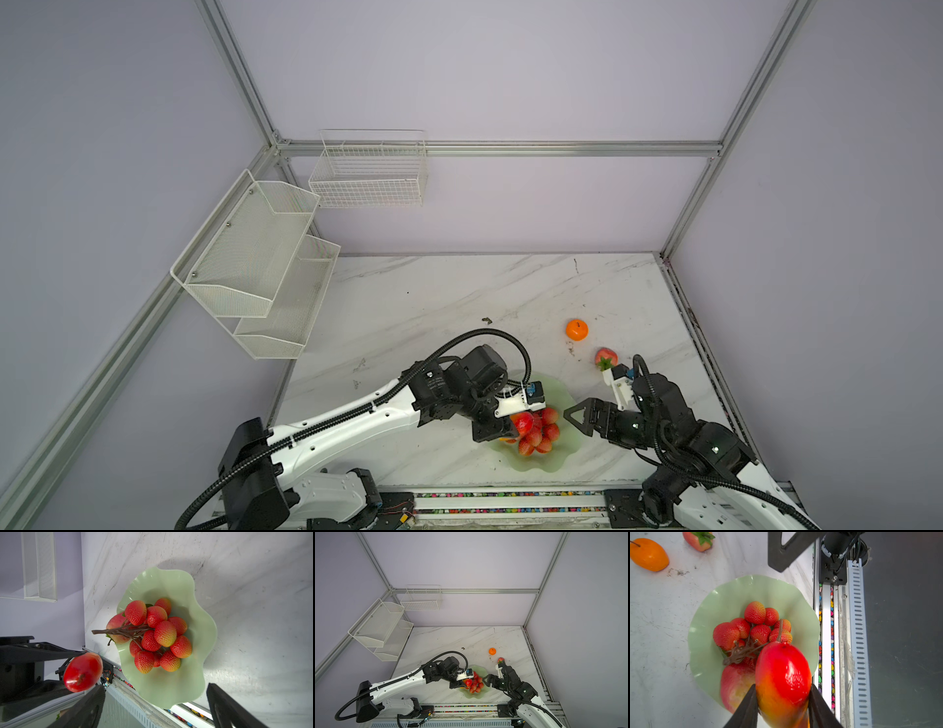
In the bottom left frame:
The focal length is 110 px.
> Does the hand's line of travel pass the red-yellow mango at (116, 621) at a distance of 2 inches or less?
no
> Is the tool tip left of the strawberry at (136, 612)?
no
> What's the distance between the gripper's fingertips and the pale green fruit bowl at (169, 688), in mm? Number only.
111
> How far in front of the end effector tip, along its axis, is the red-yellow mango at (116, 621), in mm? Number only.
149
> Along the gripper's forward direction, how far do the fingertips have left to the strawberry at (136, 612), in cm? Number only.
10.3
